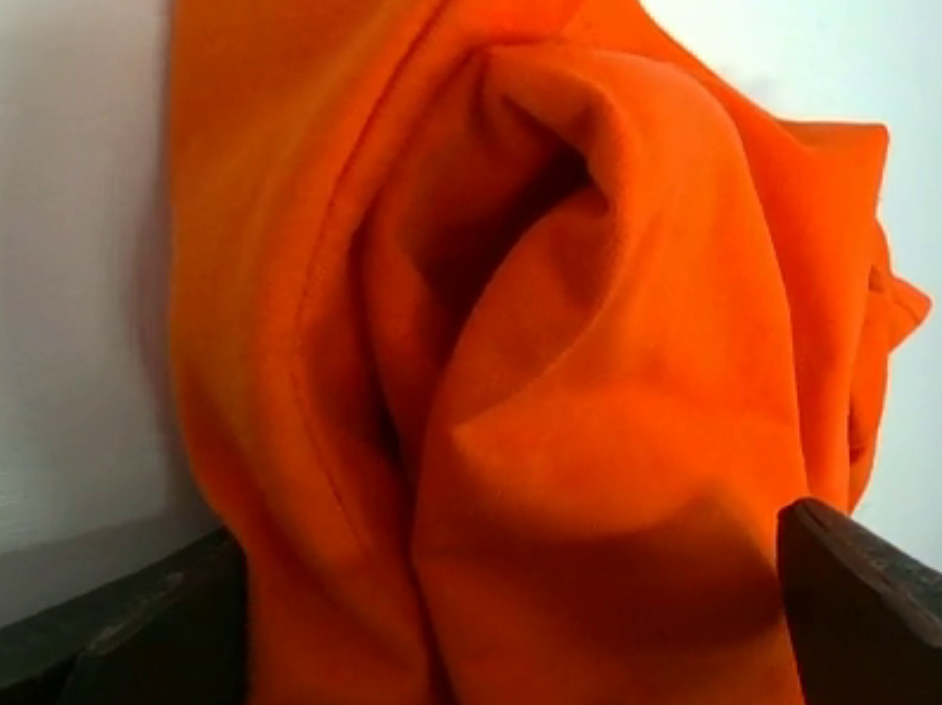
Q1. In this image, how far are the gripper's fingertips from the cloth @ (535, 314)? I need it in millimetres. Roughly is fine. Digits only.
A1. 50

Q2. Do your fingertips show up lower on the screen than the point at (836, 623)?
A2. no

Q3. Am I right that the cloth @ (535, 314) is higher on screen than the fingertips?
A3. yes

